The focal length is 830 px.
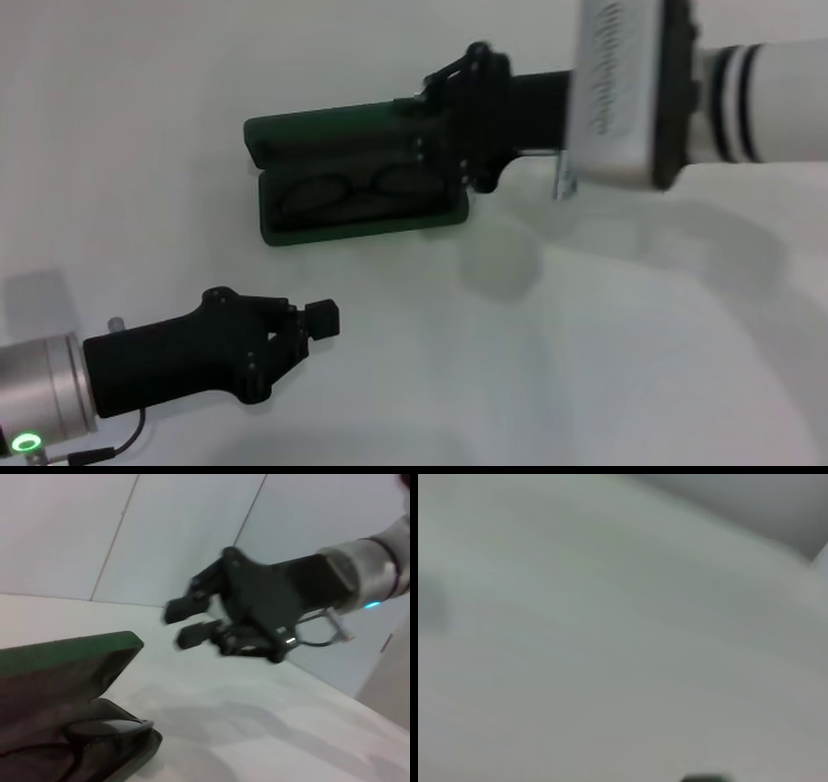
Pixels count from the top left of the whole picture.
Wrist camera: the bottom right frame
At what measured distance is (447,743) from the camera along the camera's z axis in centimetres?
38.9

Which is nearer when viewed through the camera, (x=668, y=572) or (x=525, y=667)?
(x=525, y=667)

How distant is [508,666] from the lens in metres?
0.457

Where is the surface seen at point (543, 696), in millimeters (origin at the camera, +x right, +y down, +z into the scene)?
(-43, 37, 453)

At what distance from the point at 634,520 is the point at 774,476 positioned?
0.621 ft

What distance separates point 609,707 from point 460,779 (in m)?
0.121

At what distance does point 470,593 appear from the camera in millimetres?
491

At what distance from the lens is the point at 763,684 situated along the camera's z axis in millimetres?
597

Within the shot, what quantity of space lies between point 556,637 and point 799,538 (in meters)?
0.448

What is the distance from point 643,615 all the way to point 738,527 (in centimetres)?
29.7

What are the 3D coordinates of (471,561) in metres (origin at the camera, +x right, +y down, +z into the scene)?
(-0.095, -0.041, 0.519)

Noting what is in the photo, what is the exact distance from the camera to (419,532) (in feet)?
1.676

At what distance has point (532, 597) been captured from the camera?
524 mm

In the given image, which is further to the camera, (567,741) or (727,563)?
(727,563)

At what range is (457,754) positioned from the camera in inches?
15.22

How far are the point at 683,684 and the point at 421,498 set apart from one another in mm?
211

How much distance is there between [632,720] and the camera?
481 mm

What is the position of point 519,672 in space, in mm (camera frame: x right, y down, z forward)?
(-57, 24, 458)

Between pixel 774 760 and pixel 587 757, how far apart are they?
147 mm

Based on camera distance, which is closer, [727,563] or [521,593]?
[521,593]

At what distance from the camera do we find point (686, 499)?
2.697 feet
